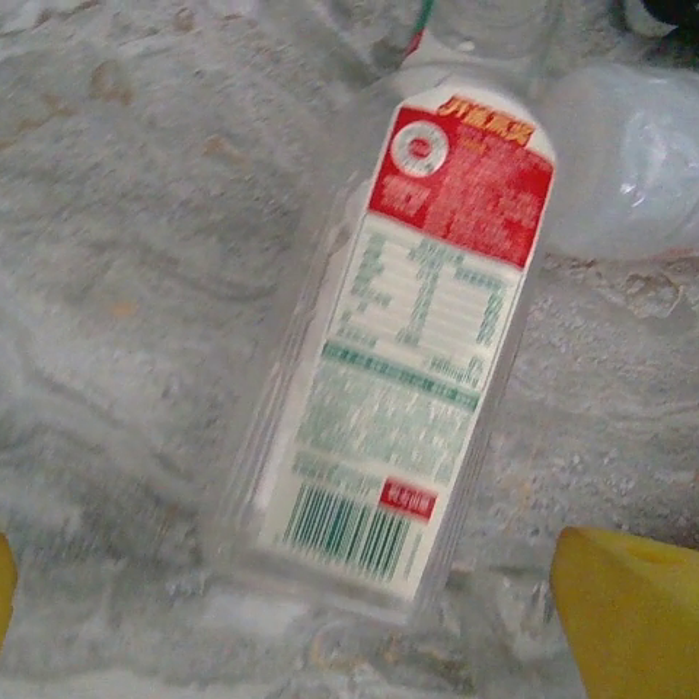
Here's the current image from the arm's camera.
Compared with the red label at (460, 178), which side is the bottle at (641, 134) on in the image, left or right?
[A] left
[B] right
B
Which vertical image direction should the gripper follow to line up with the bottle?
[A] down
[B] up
B
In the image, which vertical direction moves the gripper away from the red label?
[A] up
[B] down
B
